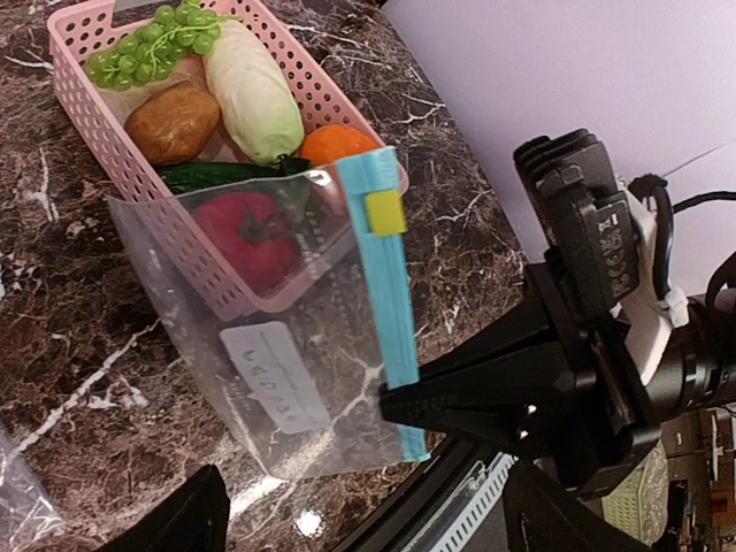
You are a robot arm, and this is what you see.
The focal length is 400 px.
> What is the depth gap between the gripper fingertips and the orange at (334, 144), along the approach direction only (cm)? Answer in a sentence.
Projected onto the approach axis, the distance from the fingertips to the orange at (334, 144) comes to 26.6 centimetres.
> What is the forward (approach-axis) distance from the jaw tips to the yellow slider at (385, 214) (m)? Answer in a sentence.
The gripper's remaining advance to be level with the yellow slider at (385, 214) is 0.051 metres.
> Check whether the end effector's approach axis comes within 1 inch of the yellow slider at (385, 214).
No.
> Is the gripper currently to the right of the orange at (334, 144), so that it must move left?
Yes.
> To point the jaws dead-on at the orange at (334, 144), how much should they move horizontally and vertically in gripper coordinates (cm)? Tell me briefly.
Shift 2.4 centimetres to the left and 6.0 centimetres up.
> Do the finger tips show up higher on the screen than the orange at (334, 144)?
No.
